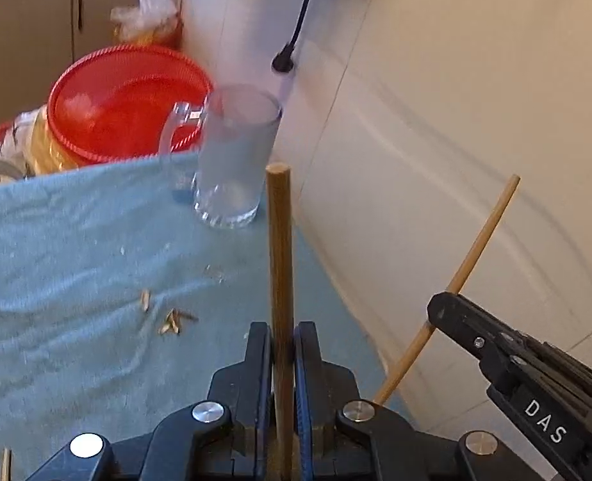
What's the range from the camera to the spot at (119, 321)? (Unit: mm) A rough figure will do. Just the number. 350
Need to know the nearer one: the spot at (154, 382) or the spot at (70, 243). spot at (154, 382)
In this picture, how far from the camera is the spot at (86, 390)? (Unit: mm) A rough figure will do. Just the number. 297
How far is the spot at (113, 236) from me, looking through this camera? (Unit: mm) A rough figure will do. Just the number. 409
Tell me the distance from the viewpoint to the spot at (560, 88). (Unit: mm) A rough figure will do. Just the number. 271
